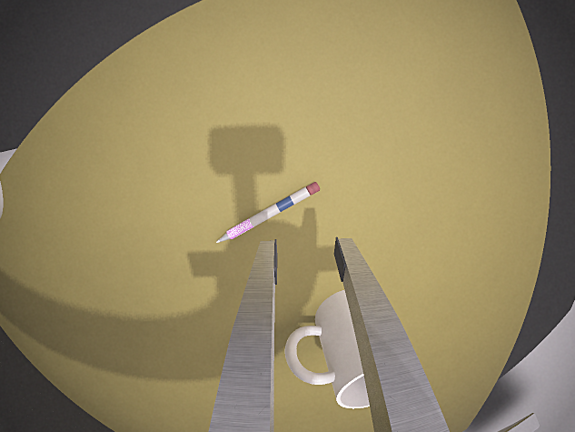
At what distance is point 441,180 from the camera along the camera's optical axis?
8.20 inches

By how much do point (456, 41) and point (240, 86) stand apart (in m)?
0.21

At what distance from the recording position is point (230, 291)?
0.23 metres

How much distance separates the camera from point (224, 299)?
228 mm

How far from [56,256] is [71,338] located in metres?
0.15

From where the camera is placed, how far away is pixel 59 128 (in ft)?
0.50

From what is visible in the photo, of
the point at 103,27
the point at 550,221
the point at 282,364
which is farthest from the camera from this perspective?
the point at 550,221

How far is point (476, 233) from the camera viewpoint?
23.5 centimetres

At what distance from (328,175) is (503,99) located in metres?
0.23

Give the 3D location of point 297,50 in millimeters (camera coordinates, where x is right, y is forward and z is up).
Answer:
(8, 161, 126)

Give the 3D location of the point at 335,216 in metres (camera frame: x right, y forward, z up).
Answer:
(0.041, 0.210, -0.001)

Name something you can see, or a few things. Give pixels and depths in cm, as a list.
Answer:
- pen [271,211]: 19.4 cm
- mug [334,351]: 18.3 cm

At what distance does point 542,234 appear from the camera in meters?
0.26

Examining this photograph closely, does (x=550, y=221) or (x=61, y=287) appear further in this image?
(x=550, y=221)

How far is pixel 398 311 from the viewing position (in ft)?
0.85

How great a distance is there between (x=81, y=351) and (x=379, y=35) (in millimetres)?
532

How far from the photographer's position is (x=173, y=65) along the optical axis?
154 mm

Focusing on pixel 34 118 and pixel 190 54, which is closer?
pixel 190 54
